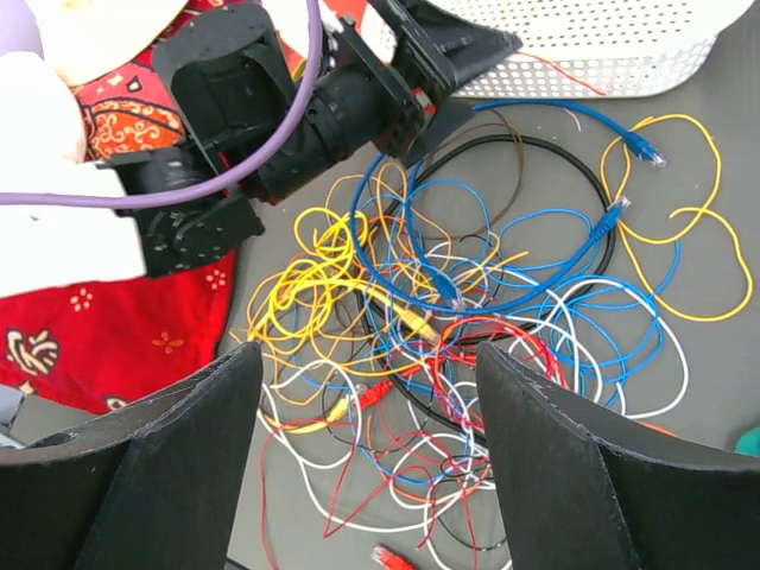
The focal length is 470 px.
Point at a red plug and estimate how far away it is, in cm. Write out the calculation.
Pixel: (381, 388)
Edges: (359, 403), (392, 383)
Apparent size = sqrt((392 - 359)^2 + (403 - 383)^2) = 39 px
Physical size ≈ 3.6 cm
Distance = focal length * physical size / apparent size = 470 * 3.6 / 39 = 43.4 cm
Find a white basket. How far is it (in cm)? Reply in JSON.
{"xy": [634, 48], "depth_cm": 36.5}
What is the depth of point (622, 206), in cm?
39.3
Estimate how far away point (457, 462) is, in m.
0.390
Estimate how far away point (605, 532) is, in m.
0.067
